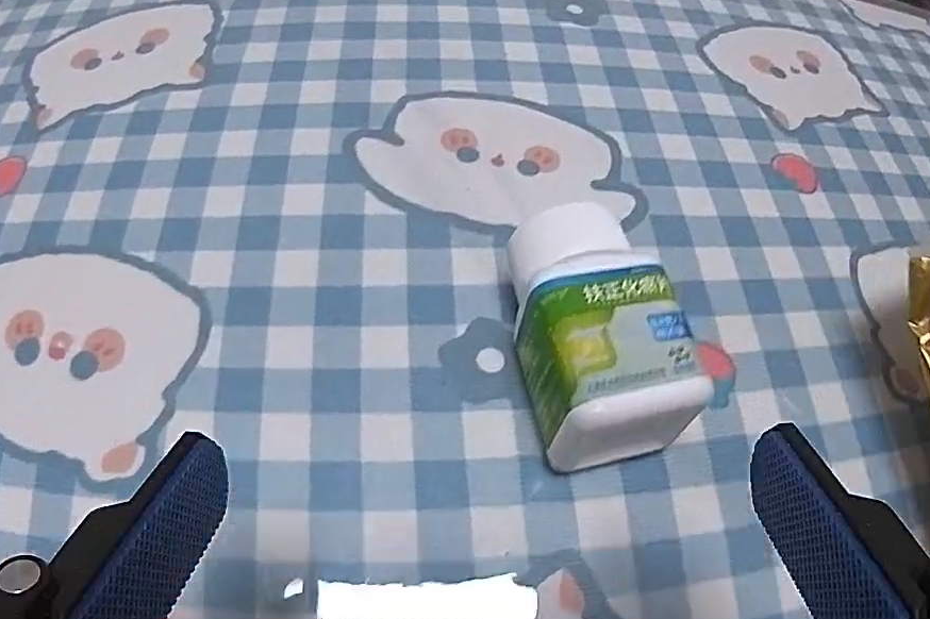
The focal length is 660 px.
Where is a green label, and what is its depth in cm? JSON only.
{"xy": [607, 333], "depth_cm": 16.1}
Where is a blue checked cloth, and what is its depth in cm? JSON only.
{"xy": [341, 318], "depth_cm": 20.3}
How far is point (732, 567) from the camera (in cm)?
16.8
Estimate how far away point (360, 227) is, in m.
0.224
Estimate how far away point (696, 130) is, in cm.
27.2
